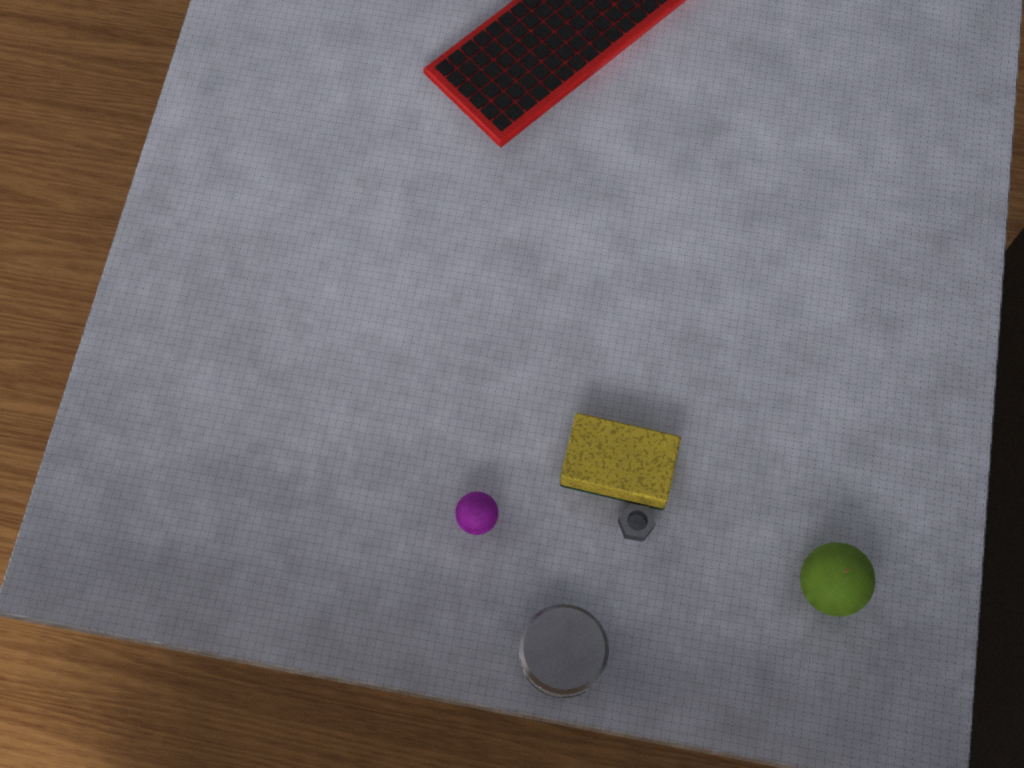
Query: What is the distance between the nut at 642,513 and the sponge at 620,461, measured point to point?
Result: 0.06 m.
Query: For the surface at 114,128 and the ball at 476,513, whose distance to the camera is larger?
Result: The surface at 114,128.
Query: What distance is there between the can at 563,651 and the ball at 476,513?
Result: 0.16 m.
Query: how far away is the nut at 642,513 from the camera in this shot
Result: 1.36 m.
